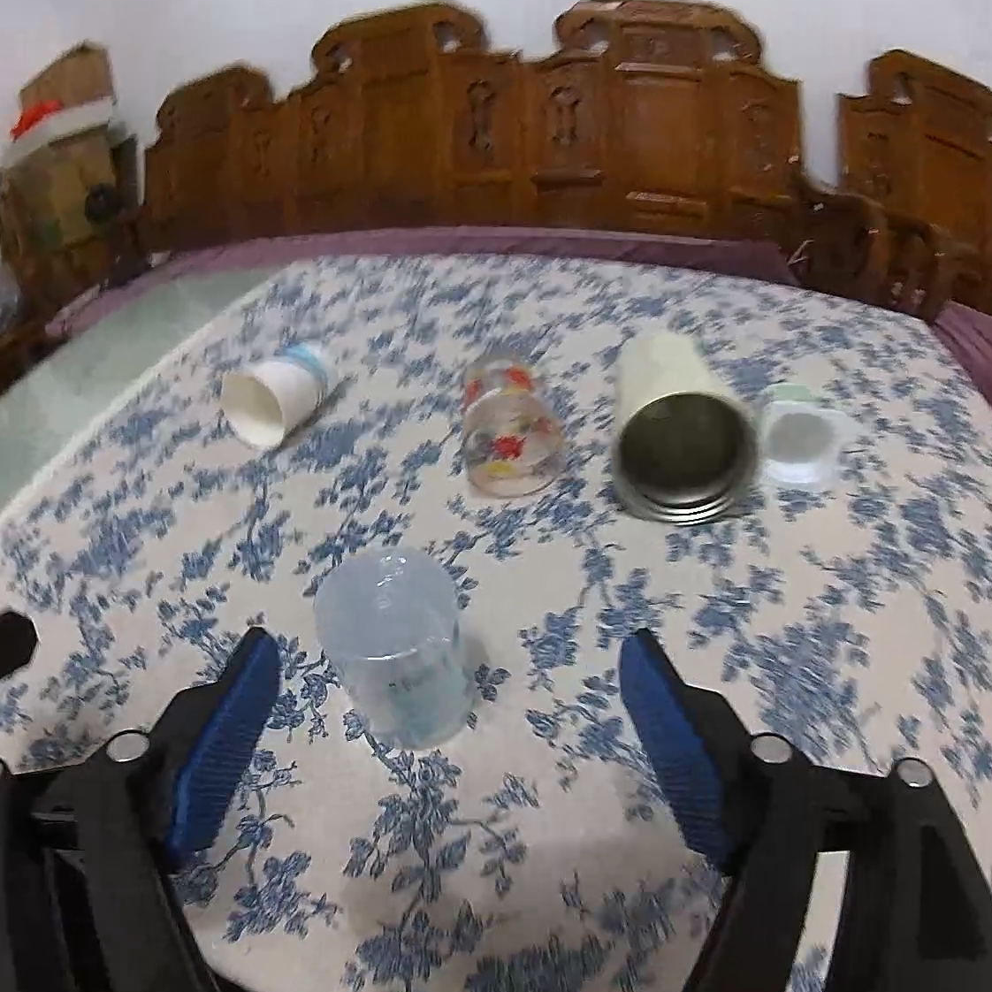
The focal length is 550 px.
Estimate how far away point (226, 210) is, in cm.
152.9
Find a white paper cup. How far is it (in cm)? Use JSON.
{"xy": [278, 394], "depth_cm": 39.1}
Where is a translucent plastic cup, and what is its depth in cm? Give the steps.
Position in the image: (386, 610)
Edge pixels: (330, 659), (461, 638)
Apparent size = sqrt((461 - 330)**2 + (659 - 638)**2) = 133 px
Actual size ~ 4.9 cm
Distance from the camera = focal length * actual size / apparent size = 550 * 4.9 / 133 = 20.3 cm
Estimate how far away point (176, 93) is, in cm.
133.9
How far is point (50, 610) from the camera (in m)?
0.314
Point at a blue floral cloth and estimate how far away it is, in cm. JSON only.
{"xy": [504, 889], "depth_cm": 17.9}
